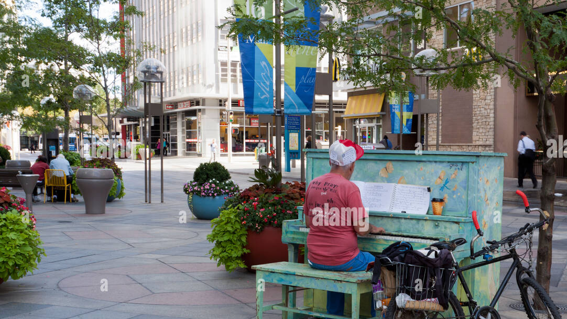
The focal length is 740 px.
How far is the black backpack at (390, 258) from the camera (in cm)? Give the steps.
Edge pixels: (371, 281), (411, 244)
Real size ≈ 38.6 cm
Size in pixels = √((411 − 371)² + (281 − 244)²) = 54 px
Distance from the camera = focal length × real size / size in pixels = 740 × 38.6 / 54 = 529.0 cm
